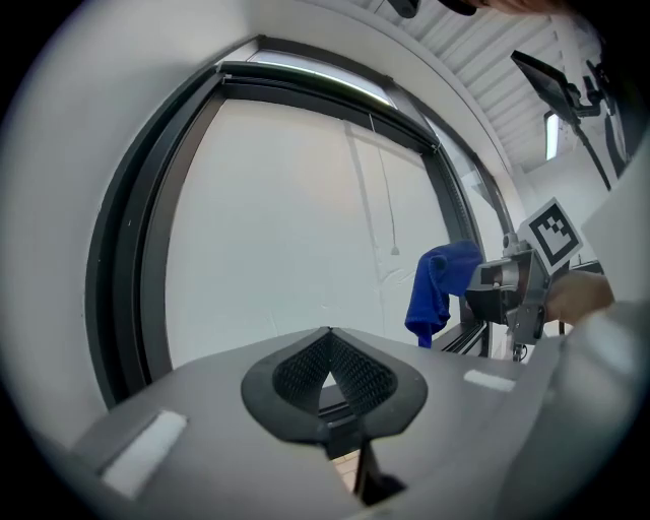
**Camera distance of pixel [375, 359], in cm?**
6.6 cm

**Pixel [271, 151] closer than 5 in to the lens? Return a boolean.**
False

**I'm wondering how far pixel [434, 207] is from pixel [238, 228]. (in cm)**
64.2 cm

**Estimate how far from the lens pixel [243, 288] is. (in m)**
0.226 m

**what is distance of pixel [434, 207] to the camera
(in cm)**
50.5 cm

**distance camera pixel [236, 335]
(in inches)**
8.1 in

